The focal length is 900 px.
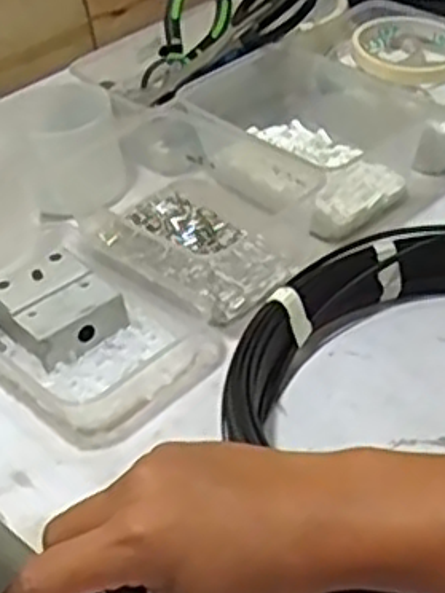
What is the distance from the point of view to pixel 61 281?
0.605 meters

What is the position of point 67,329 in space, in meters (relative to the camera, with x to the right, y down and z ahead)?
(-0.096, 0.021, 0.573)

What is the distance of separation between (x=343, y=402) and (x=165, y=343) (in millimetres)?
127

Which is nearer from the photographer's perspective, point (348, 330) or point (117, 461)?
point (117, 461)

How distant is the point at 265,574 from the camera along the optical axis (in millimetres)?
343

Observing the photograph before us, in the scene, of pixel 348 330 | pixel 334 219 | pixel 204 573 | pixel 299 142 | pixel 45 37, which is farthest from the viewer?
pixel 45 37

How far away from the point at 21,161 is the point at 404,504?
42.9 cm

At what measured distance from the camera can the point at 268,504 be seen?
352 millimetres

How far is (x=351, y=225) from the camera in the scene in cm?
64.8

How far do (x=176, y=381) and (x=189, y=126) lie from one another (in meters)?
0.223

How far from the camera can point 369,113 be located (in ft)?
2.337

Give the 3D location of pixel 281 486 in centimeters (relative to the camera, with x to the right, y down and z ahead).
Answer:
(2.4, 7.7, 36.0)

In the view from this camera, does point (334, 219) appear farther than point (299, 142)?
No

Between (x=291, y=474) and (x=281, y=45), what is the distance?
454 millimetres

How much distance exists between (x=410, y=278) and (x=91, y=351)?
8.58 inches

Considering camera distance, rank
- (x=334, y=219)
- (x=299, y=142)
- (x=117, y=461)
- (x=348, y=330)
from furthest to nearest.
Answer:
1. (x=299, y=142)
2. (x=334, y=219)
3. (x=348, y=330)
4. (x=117, y=461)

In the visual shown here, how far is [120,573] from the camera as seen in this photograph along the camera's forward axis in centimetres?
34.1

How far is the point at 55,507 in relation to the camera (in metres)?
0.500

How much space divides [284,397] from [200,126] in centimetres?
24.3

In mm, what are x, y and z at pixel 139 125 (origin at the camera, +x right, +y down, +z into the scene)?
(-65, -135, 731)

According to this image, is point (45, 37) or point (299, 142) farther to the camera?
point (45, 37)

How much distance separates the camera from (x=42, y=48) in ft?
3.391

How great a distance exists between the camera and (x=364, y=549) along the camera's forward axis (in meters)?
0.340
